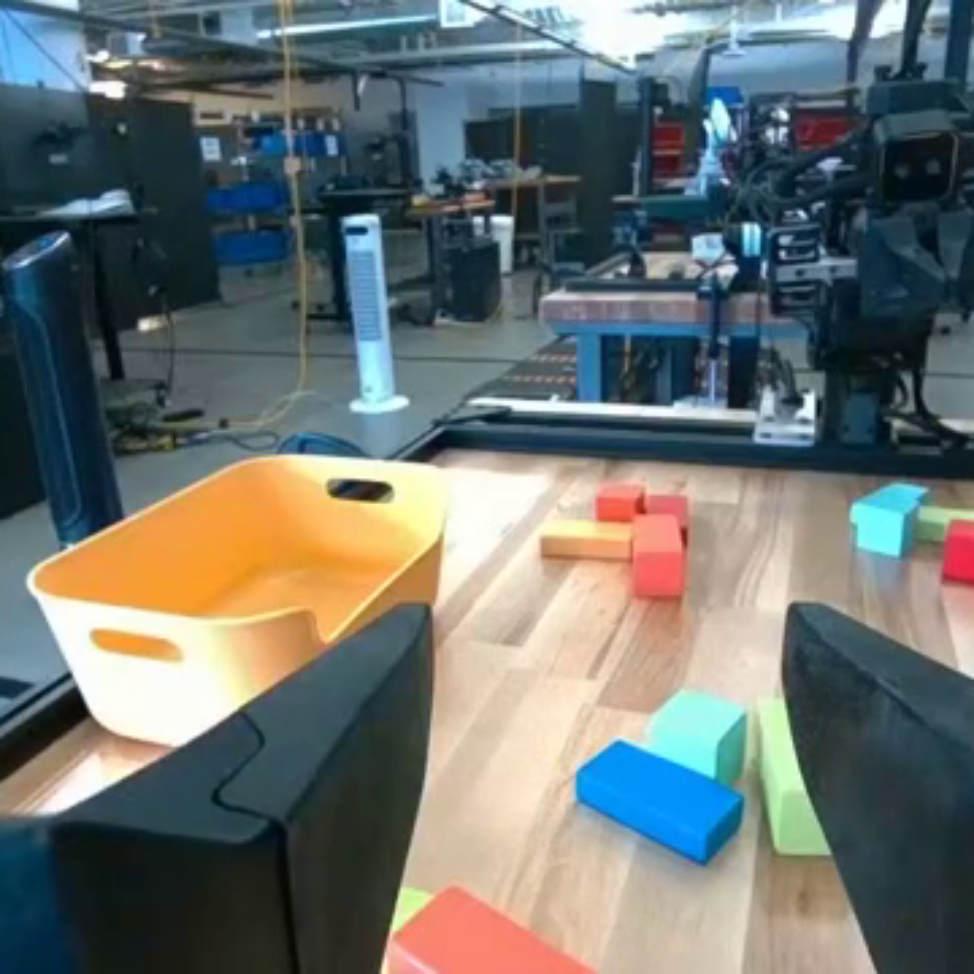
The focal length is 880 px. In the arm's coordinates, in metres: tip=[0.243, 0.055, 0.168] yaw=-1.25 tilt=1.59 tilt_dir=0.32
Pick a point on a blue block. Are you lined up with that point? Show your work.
Blue block: at (661, 799)
Where the gripper would land, going straight down: below the image
Gap right in the image ≈ 0.027 m
Gap up in the image ≈ 0.186 m
Image right, in the arm's axes = (cos(yaw), sin(yaw)) = (cos(-1.25), sin(-1.25)) = (0.315, -0.949)
Image up, in the arm's axes = (-sin(yaw), cos(yaw)) = (0.949, 0.315)
Move = gap right × image right + gap up × image up = 0.027 × (0.315, -0.949) + 0.186 × (0.949, 0.315) = (0.185, 0.033) m
Target = tip + move = (0.243, 0.055) + (0.185, 0.033) = (0.428, 0.088) m
Distance to move = √(0.185² + 0.033²) = 0.188 m
Lined up (within 0.02 m)? 0.188 ≥ 0.02, so no
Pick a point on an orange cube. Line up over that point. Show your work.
Orange cube: at (656, 542)
Where the gripper would land, going straight down: below the image
Gap right in the image ≈ 0.051 m
Gap up in the image ≈ 0.400 m
Image right, in the arm's axes = (cos(yaw), sin(yaw)) = (cos(-1.25), sin(-1.25)) = (0.315, -0.949)
Image up, in the arm's axes = (-sin(yaw), cos(yaw)) = (0.949, 0.315)
Move = gap right × image right + gap up × image up = 0.051 × (0.315, -0.949) + 0.400 × (0.949, 0.315) = (0.396, 0.078) m
Target = tip + move = (0.243, 0.055) + (0.396, 0.078) = (0.639, 0.133) m
Distance to move = √(0.396² + 0.078²) = 0.404 m
Lined up before moving (within 0.02 m)? 0.404 ≥ 0.02, so no
